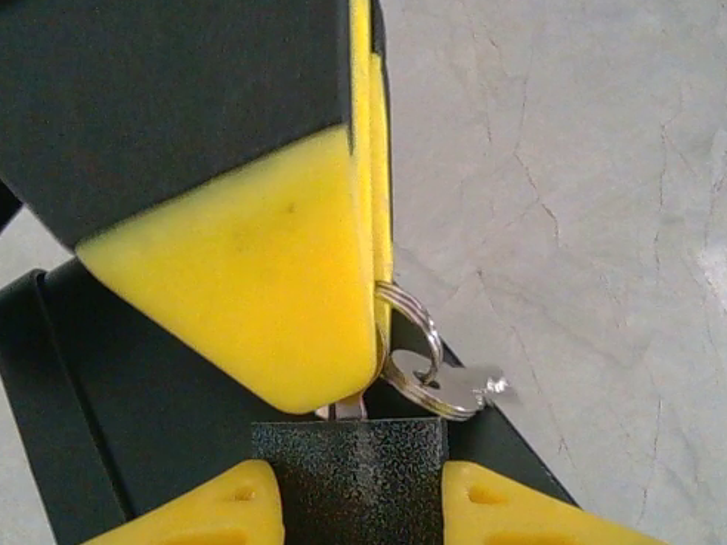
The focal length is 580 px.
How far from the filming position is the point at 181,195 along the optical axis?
63 millimetres

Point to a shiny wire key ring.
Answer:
[411, 353]

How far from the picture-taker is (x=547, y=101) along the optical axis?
362 millimetres

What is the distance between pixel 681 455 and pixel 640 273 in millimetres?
92

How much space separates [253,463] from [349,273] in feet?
0.123

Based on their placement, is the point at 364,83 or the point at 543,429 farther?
the point at 543,429

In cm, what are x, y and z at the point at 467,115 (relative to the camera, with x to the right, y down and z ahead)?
(6.6, -9.9, 36.7)

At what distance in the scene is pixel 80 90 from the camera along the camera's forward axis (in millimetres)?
65

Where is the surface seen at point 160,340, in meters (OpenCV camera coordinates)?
(-0.046, 0.015, 0.131)

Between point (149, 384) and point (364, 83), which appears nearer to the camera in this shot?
point (364, 83)

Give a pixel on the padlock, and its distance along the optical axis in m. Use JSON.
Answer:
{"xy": [347, 508], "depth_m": 0.086}

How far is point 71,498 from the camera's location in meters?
0.116

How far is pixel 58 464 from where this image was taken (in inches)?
4.72

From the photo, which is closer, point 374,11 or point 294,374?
point 294,374

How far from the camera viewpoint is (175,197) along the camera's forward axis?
0.063m

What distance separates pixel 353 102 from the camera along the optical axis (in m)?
0.065

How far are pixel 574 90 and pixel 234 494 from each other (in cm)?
35.0

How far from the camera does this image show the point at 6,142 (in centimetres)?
6.6
